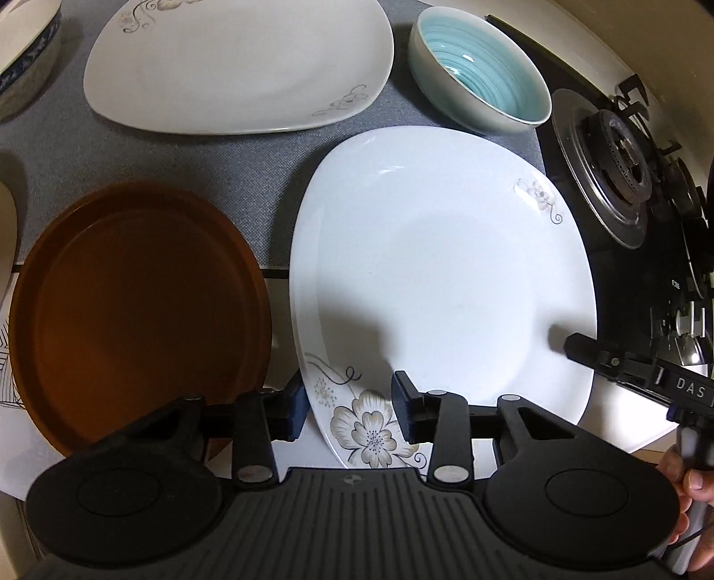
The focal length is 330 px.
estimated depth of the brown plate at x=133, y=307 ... 5.3 inches
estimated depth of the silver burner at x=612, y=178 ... 9.8 inches
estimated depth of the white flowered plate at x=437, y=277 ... 7.3 inches
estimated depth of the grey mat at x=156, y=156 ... 5.8 inches
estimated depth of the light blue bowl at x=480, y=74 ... 8.4 inches
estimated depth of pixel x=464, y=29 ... 7.4 inches
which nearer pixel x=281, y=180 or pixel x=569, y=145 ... pixel x=281, y=180
